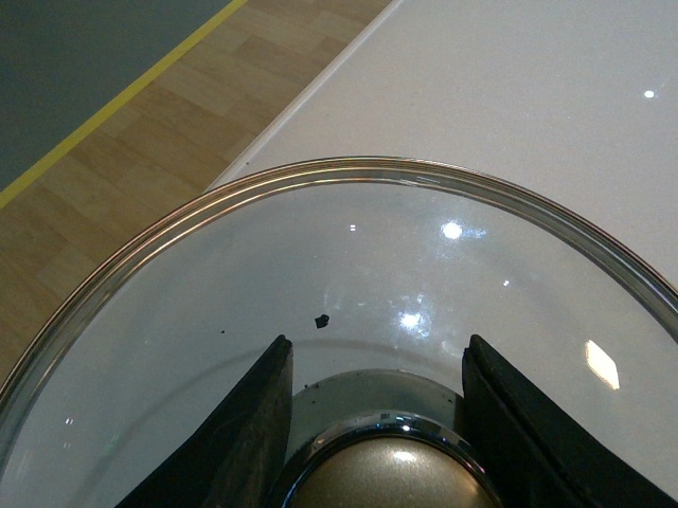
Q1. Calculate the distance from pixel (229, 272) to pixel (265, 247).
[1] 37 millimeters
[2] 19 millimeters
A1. 2

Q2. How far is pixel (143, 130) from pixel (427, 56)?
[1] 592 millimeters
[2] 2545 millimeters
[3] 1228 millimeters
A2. 3

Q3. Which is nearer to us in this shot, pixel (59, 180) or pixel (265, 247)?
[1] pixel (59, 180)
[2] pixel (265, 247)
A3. 2

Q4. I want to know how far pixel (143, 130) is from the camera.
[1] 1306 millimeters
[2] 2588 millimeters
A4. 1

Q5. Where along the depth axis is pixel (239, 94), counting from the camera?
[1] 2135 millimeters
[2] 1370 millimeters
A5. 2

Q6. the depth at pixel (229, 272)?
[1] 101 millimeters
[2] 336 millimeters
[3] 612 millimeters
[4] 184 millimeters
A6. 4

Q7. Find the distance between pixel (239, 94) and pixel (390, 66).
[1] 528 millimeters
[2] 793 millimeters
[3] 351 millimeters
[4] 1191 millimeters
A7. 4

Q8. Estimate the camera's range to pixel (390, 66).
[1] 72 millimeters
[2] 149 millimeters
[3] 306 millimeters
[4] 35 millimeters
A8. 3

